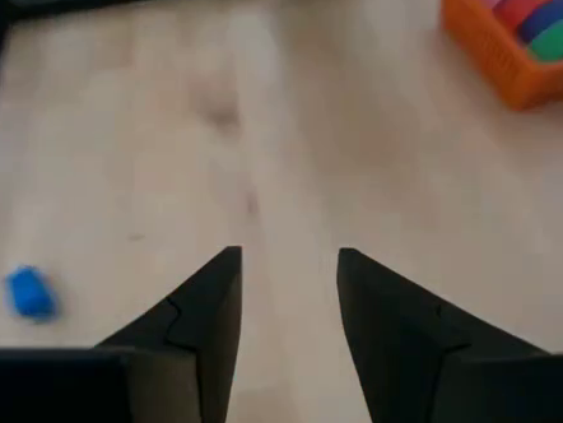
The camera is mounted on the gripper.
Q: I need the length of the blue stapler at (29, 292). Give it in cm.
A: 3.9 centimetres
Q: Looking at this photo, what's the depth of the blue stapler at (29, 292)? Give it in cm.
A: 26.0 centimetres
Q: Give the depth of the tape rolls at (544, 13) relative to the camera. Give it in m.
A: 0.301 metres
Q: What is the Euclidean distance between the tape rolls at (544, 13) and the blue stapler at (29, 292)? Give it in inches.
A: 16.1 inches
